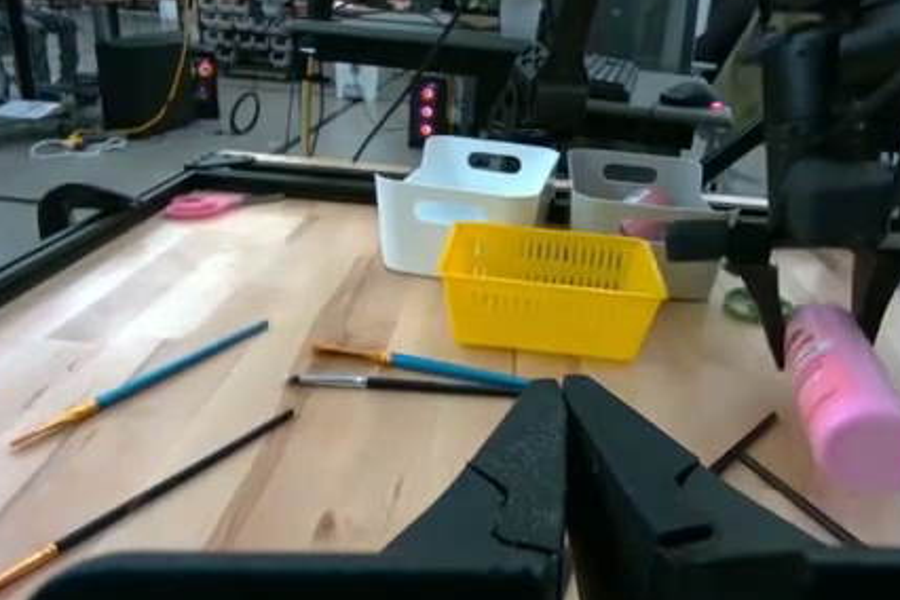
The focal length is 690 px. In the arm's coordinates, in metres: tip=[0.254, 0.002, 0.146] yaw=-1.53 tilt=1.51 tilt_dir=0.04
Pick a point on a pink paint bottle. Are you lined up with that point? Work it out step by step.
Pink paint bottle: pixel (865, 438)
Going straight down, the gripper lands: below the image
Gap right in the image ≈ 0.175 m
Gap up in the image ≈ 0.176 m
Image right, in the arm's axes = (cos(yaw), sin(yaw)) = (cos(-1.53), sin(-1.53)) = (0.041, -0.999)
Image up, in the arm's axes = (-sin(yaw), cos(yaw)) = (0.999, 0.041)
Move = gap right · image right + gap up · image up = 0.175 · (0.041, -0.999) + 0.176 · (0.999, 0.041) = (0.183, -0.168) m
New position = tip + move = (0.254, 0.002) + (0.183, -0.168) = (0.437, -0.166) m
Length of the move = √(0.183² + (-0.168)²) = 0.248 m
Lined up (within 0.02 m)? 0.248 ≥ 0.02, so no
